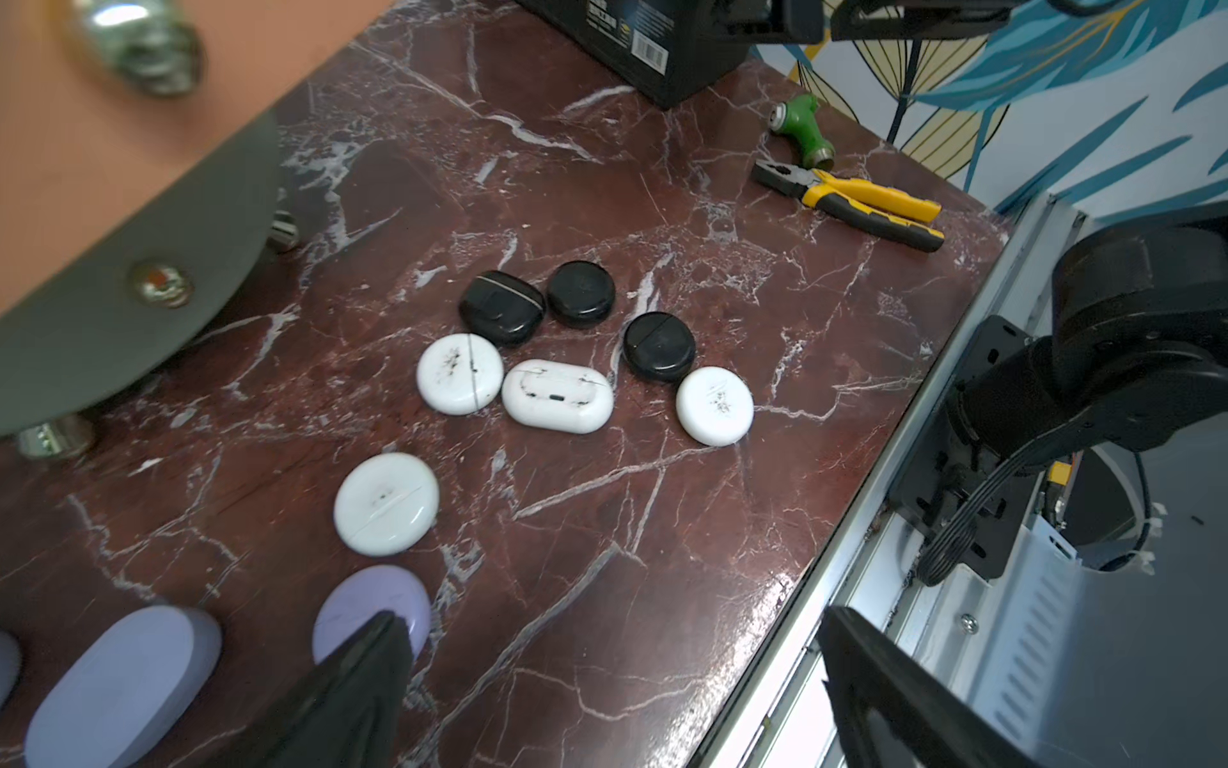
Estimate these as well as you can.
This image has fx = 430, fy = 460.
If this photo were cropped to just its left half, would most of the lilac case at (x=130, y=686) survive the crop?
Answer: yes
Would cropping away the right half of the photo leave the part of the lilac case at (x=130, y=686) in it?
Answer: yes
